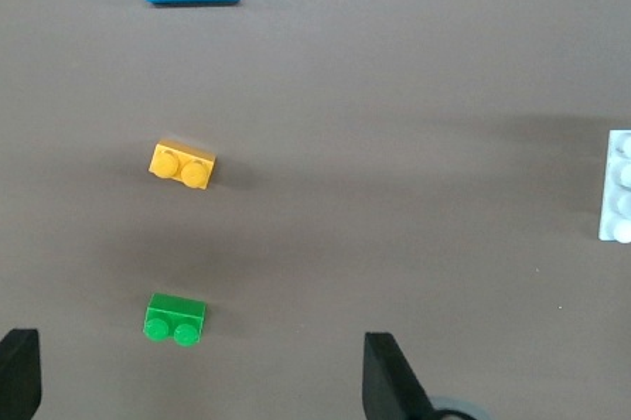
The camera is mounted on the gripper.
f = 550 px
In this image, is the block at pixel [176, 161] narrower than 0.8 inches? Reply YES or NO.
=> NO
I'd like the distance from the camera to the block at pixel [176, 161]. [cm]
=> 56 centimetres
